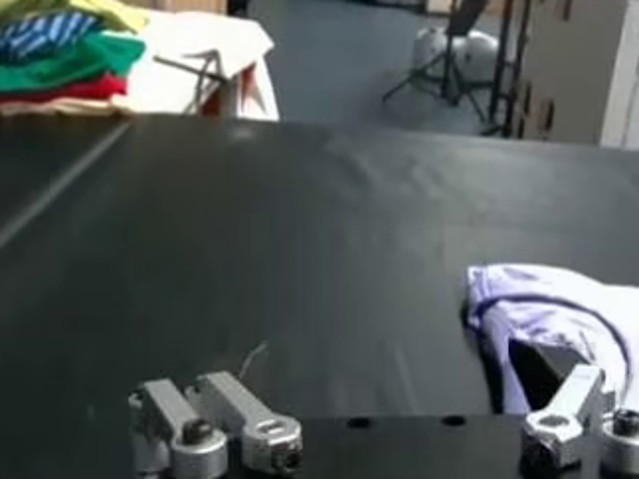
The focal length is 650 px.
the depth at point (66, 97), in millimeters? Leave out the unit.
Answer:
725
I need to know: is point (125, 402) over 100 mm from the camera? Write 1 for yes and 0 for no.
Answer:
1
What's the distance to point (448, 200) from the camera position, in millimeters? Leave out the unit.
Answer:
571
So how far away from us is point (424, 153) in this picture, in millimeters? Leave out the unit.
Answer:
665
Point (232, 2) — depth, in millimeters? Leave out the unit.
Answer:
4776
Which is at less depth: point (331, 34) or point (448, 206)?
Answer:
point (448, 206)
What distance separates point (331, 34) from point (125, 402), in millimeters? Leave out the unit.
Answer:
4636
